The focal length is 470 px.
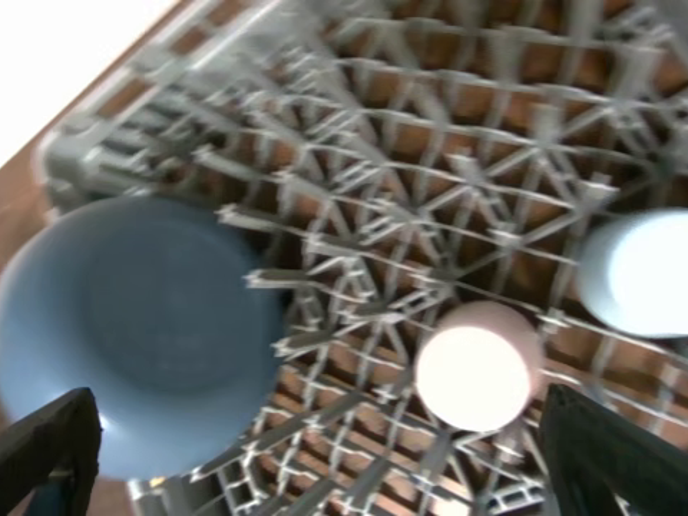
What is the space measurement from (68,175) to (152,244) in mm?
207

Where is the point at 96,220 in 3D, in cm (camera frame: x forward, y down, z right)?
(28.5, -2.4, -15.6)

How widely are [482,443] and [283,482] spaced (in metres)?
0.169

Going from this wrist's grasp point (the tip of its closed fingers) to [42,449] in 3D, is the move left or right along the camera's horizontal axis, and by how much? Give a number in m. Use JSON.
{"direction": "left", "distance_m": 0.043}

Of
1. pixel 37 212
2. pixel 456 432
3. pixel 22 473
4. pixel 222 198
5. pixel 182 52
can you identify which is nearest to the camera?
pixel 22 473

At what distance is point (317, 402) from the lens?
1.297 ft

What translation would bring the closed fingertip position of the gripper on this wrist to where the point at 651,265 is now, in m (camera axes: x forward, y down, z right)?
(0.129, -0.031, 0.149)

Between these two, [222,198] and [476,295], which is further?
[222,198]

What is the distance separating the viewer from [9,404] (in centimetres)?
24.4

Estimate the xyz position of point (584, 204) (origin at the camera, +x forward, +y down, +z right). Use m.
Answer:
(0.307, -0.035, 0.156)

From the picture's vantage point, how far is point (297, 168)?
0.404 metres

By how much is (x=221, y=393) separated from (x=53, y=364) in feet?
0.313

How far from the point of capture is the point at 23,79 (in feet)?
1.605

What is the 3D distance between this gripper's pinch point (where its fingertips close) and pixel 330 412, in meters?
0.232

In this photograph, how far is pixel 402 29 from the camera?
37.4 centimetres

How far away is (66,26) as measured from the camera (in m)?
0.456

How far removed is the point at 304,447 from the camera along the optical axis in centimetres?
40.1

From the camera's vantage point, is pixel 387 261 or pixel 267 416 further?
pixel 267 416

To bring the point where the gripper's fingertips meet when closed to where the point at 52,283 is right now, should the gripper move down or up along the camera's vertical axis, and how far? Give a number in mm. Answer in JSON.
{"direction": "up", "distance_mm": 20}

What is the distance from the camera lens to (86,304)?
0.830ft

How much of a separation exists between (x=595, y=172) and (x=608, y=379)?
0.456 feet

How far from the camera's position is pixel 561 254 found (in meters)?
0.328

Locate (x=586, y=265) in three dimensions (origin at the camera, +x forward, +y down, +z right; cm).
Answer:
(28.4, 0.5, 14.6)

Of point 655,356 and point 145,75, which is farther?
point 145,75

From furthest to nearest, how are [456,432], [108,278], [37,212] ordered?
1. [37,212]
2. [456,432]
3. [108,278]

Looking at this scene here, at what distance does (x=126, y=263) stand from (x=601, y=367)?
1.016 ft

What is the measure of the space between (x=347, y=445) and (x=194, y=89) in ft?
1.122
